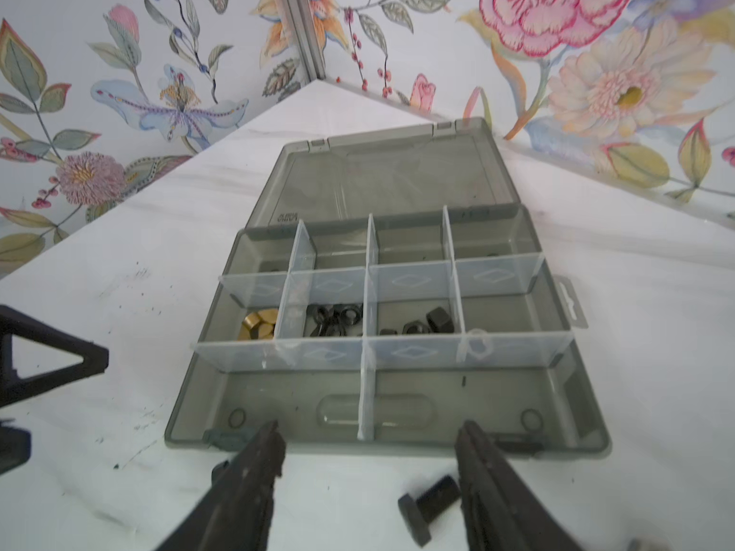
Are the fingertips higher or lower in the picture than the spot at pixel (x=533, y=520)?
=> higher
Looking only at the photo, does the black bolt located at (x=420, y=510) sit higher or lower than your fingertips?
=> lower
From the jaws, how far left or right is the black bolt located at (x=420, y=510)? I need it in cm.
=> right: 3.8 centimeters
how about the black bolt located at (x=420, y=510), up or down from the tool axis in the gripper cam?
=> down
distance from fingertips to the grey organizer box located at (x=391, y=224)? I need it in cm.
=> 25.0 centimeters
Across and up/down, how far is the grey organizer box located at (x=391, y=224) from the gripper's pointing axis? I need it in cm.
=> right: 3.1 centimeters and down: 3.5 centimeters
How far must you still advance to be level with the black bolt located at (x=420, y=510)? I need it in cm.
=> 5.5 centimeters
